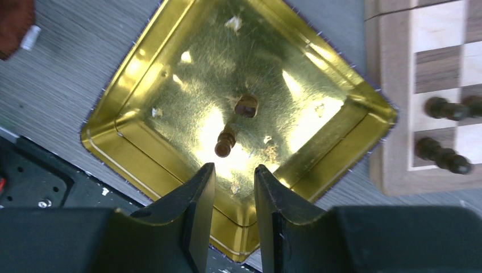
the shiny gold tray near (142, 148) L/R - left
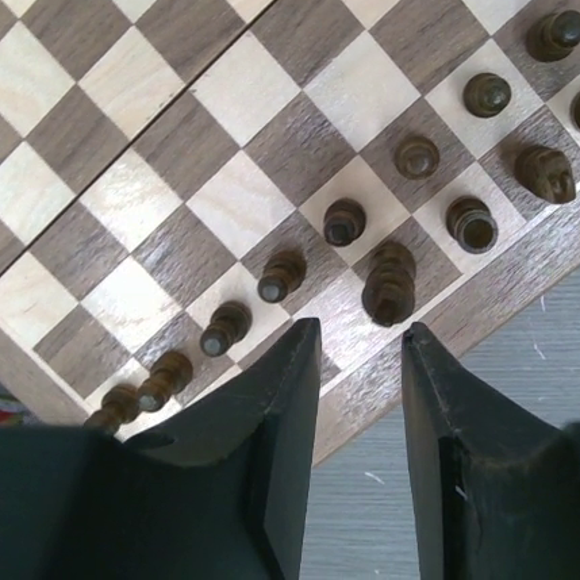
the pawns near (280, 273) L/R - left
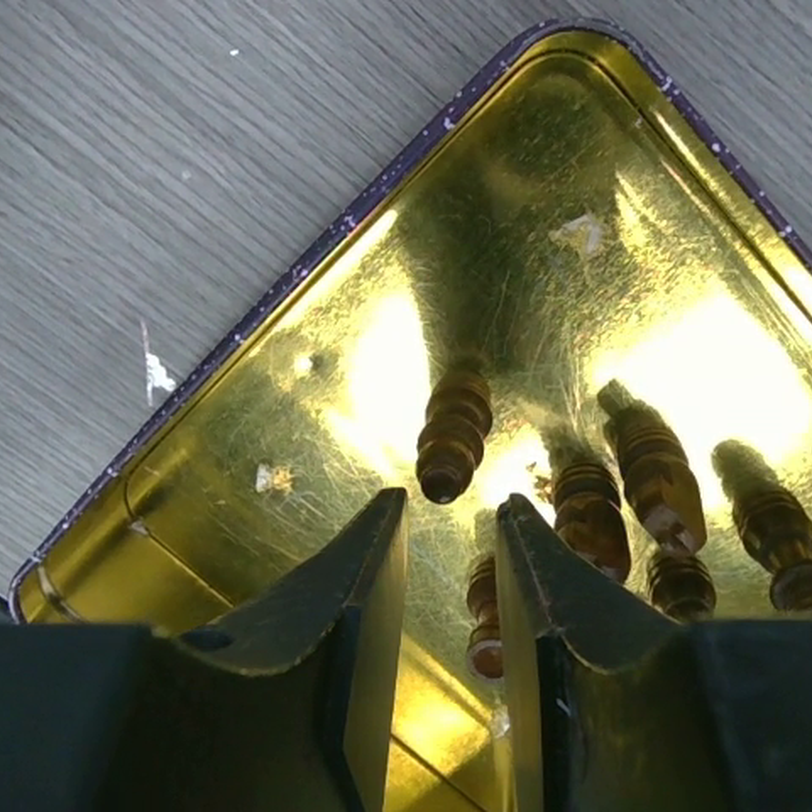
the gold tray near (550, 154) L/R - right
